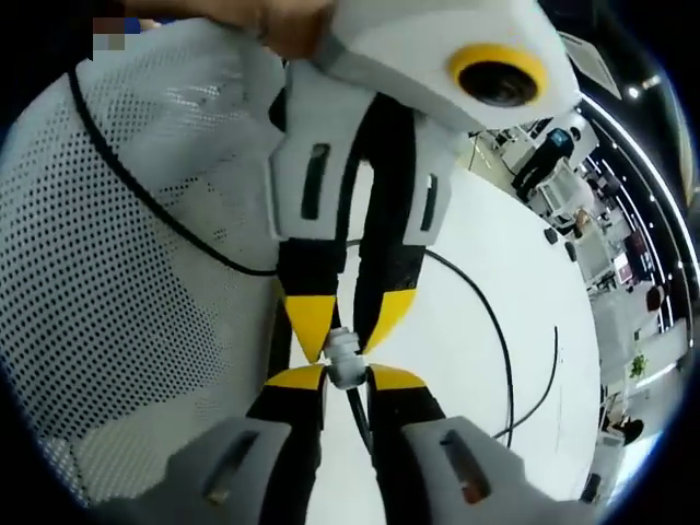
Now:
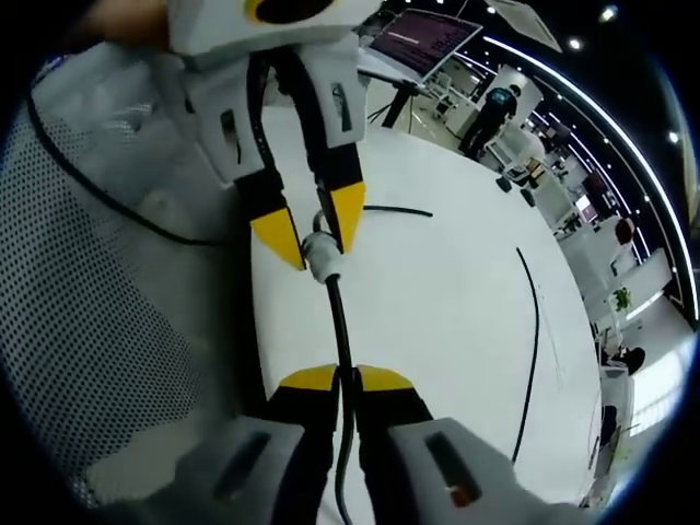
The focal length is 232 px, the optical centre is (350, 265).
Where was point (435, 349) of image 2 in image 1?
[451, 407]
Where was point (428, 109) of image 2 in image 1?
[487, 139]
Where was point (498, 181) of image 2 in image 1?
[545, 231]
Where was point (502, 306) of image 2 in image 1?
[523, 371]
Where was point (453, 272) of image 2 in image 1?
[486, 333]
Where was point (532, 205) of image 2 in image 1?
[573, 259]
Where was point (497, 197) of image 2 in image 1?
[542, 252]
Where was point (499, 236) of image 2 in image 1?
[537, 297]
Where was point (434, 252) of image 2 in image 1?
[473, 310]
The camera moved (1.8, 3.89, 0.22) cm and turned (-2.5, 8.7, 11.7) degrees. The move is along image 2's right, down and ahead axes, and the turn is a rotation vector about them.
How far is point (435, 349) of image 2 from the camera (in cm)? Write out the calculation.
Same point in image 1: (451, 407)
Lens distortion: too large to triangulate
Estimated depth: about 24.6 cm
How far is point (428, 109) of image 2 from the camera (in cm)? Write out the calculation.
Same point in image 1: (487, 139)
Lens distortion: too large to triangulate
Estimated depth: about 391.9 cm
